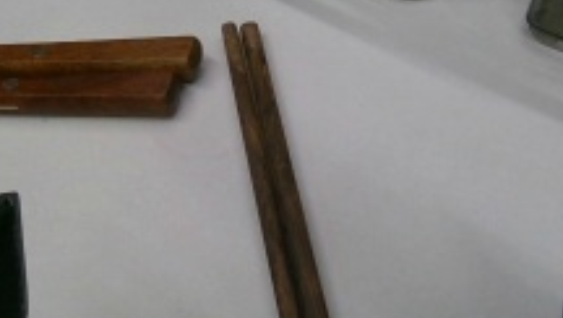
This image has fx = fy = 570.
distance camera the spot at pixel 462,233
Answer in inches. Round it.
6 in.

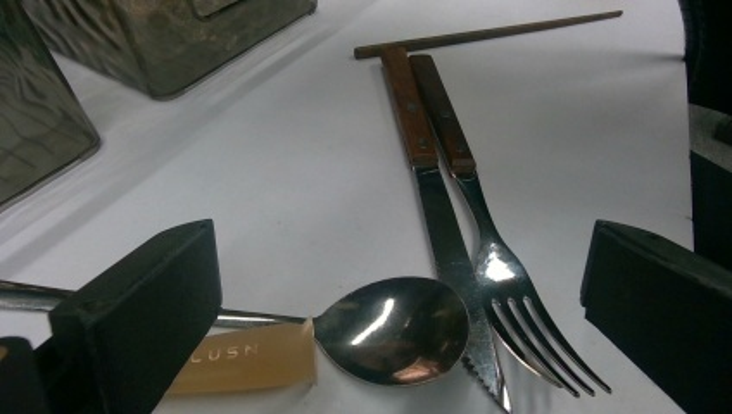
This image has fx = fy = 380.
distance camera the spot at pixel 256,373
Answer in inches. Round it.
4 in.

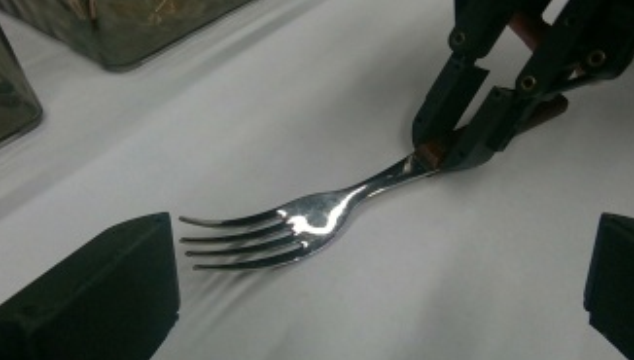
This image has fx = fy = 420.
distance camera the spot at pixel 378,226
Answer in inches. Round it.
6 in.

